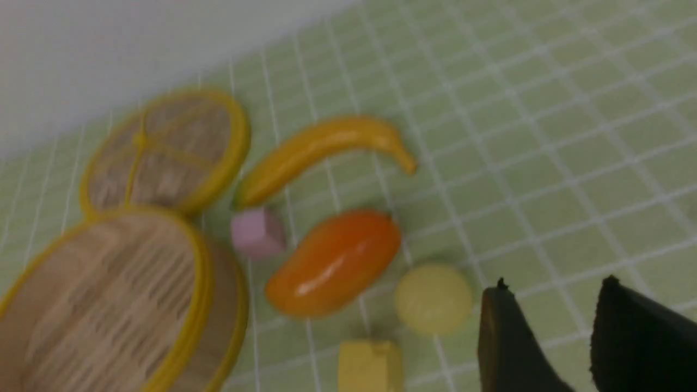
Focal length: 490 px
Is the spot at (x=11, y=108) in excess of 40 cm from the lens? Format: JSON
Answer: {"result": true}
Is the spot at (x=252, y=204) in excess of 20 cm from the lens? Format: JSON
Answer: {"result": true}
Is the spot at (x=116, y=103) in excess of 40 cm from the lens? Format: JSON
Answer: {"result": true}
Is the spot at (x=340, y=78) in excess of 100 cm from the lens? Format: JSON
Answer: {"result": false}
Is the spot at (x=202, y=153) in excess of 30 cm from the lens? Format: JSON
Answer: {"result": true}
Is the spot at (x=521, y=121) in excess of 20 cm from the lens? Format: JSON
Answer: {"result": true}
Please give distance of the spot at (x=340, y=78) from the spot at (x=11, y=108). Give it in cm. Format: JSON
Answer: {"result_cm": 47.5}
